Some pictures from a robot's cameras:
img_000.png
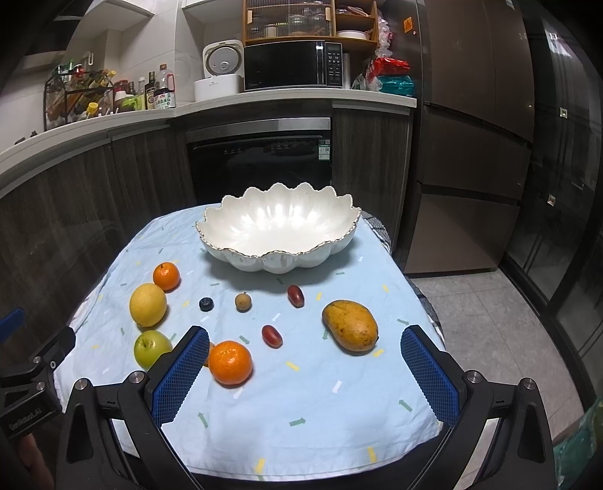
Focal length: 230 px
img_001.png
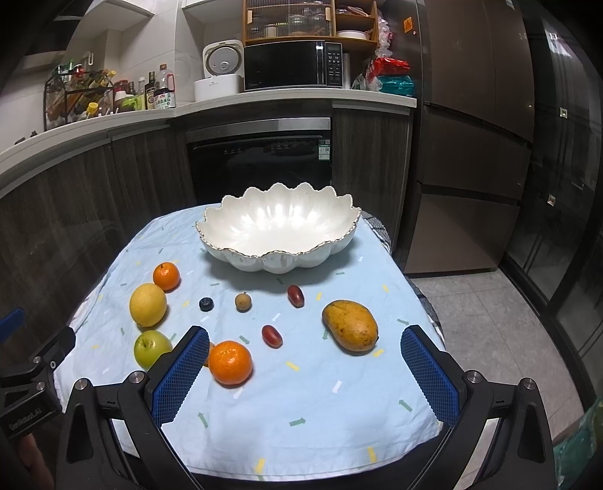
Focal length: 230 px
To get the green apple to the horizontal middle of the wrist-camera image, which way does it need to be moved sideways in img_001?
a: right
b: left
a
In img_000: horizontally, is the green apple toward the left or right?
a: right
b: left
b
